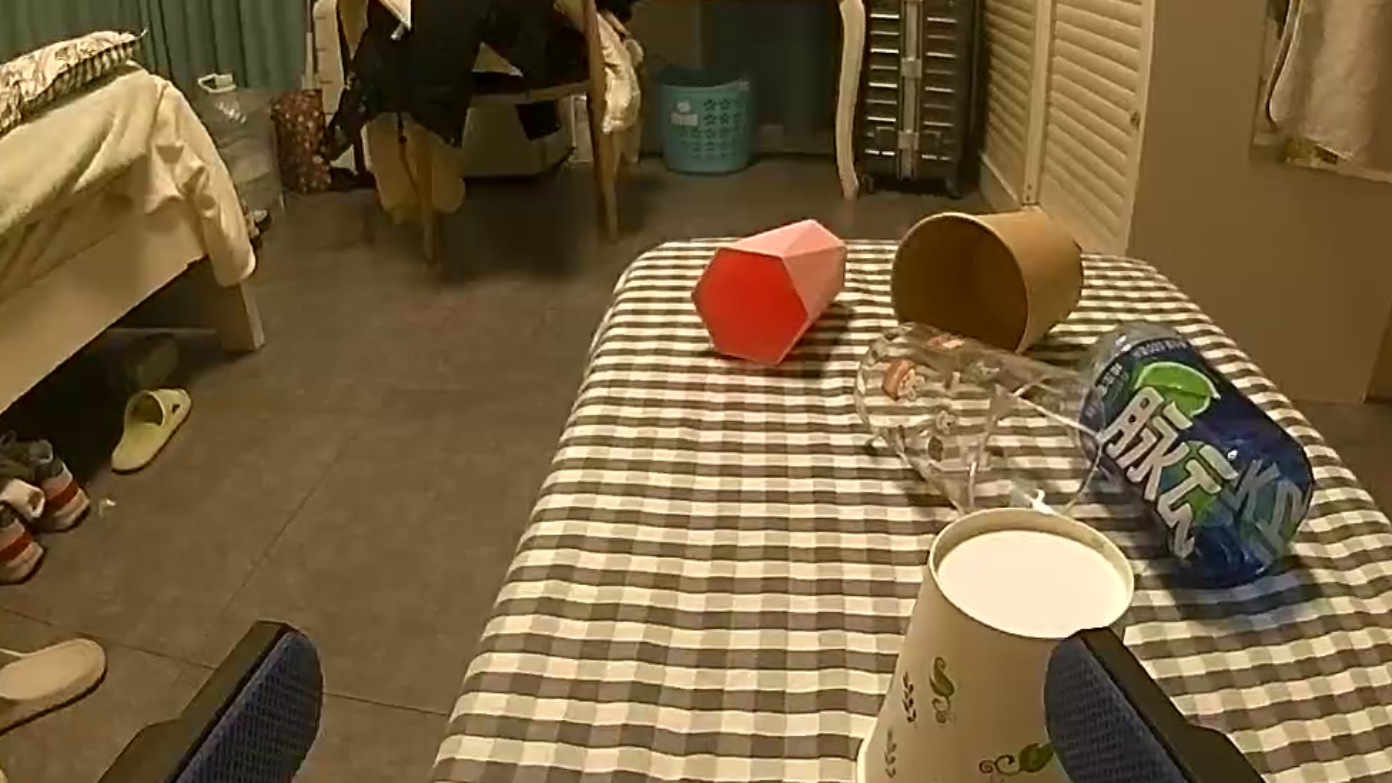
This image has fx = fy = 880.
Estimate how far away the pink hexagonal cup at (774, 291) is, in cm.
45.9
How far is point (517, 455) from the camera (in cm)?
132.6
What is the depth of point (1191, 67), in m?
1.13
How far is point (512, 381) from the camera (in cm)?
153.4
